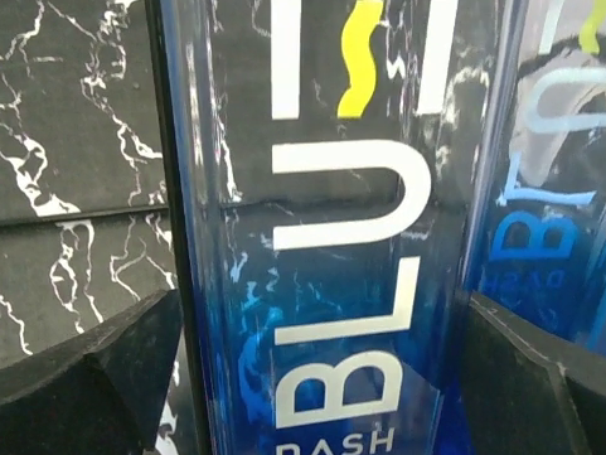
Hey, which is nearer the camera, the point at <73, 238> or the point at <463, 348>? Reply in plain English. Answer: Looks like the point at <463, 348>.
Give the depth of the point at <465, 372> relative to the camera. Reply in plain English. Answer: Estimated at 0.131 m.
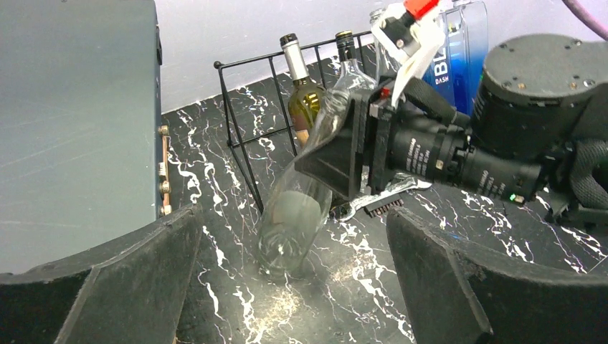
Hey, which is nearer the camera, the point at <121, 87> or the point at <417, 314>? Reply in plain English. Answer: Looks like the point at <417, 314>.
Give the depth of the point at <498, 285> relative to the camera. Reply in plain English. Answer: Estimated at 0.071 m.
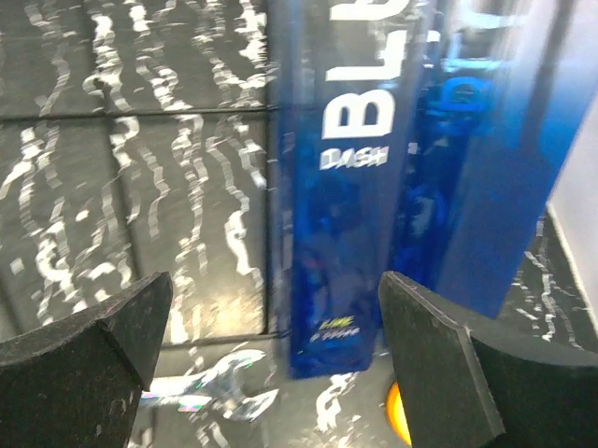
Hey, which is nearer the camera, the point at <81, 204> or the point at <258, 24>? Reply in plain English. Answer: Looks like the point at <81, 204>.
Give the depth of the point at <592, 327> relative to the camera. Reply in plain English. Answer: Estimated at 0.357 m.
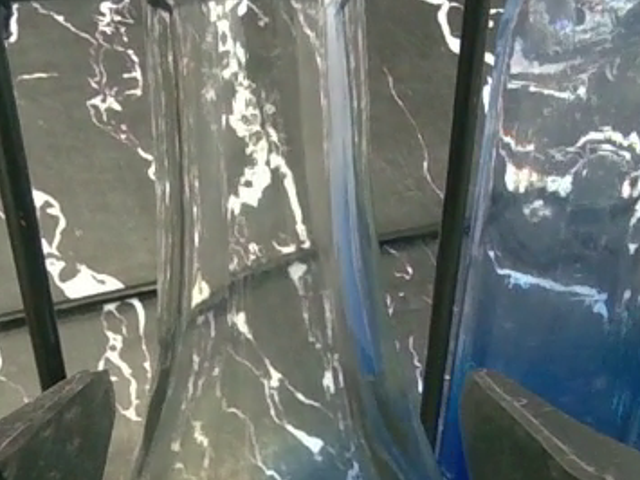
Hey, which is nearer the camera, the point at <246, 396> or the point at <399, 201>? Reply in plain English. Answer: Looks like the point at <246, 396>.
Give the depth of the point at <496, 461> relative to the camera. Reply in plain English. Answer: Estimated at 0.123 m.
